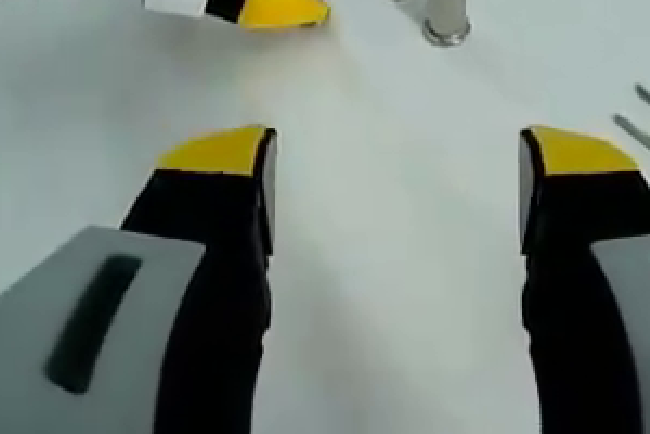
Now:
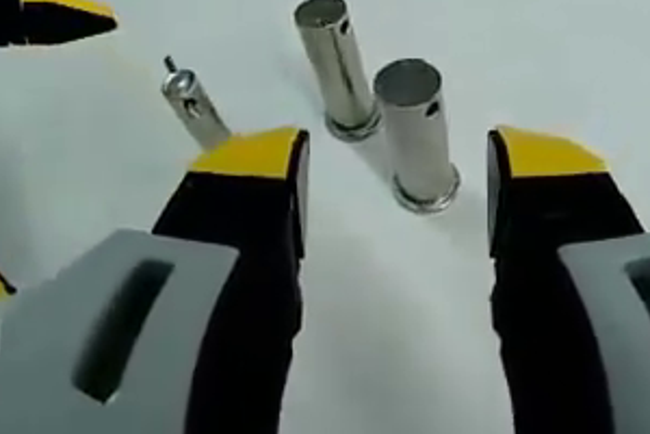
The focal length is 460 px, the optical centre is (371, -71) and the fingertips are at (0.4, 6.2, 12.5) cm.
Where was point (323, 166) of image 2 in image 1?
[375, 16]
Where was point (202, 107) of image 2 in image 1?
out of view
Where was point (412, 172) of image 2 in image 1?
[439, 14]
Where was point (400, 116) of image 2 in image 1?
out of view
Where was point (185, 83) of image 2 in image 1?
out of view
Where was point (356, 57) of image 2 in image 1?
out of view
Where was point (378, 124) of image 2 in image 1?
out of view
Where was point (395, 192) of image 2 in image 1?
[425, 31]
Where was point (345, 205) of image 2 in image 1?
[385, 52]
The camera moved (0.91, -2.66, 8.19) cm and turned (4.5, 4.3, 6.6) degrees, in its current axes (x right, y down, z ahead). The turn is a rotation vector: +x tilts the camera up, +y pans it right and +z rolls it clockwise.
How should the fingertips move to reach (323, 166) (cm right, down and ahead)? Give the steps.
In image 1: (375, 16)
Lens distortion: too large to triangulate
Depth by eye ~ 16.9 cm
Right of the camera ~ -1.9 cm
Down from the camera ~ 9.6 cm
Offset = (right, down, depth) - fingertips = (-1.9, 9.6, 16.9) - (0.4, 6.2, 12.5) = (-2.3, 3.4, 4.4) cm
Between the fingers? no
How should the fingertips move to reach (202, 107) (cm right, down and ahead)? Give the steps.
In image 1: out of view, so can't triangulate
Depth by eye ~ 13.9 cm
Right of the camera ~ -5.7 cm
Down from the camera ~ 6.0 cm
Offset = (right, down, depth) - fingertips = (-5.7, 6.0, 13.9) - (0.4, 6.2, 12.5) = (-6.1, -0.2, 1.4) cm
Between the fingers? no
